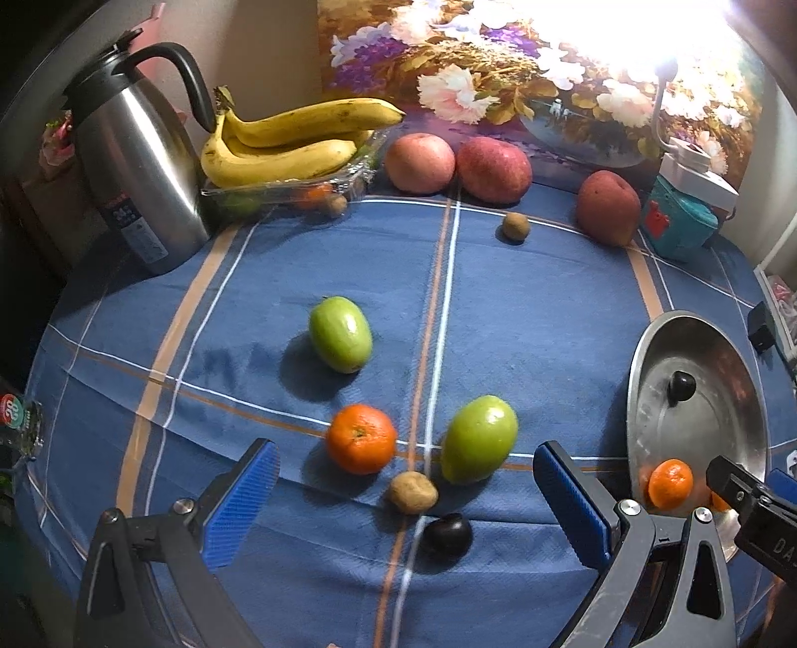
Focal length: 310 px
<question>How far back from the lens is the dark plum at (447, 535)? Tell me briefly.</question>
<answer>Measured from the camera, the dark plum at (447, 535) is 5.5 in away.</answer>
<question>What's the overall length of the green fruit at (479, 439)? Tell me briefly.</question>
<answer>The estimated length of the green fruit at (479, 439) is 2.1 in.</answer>
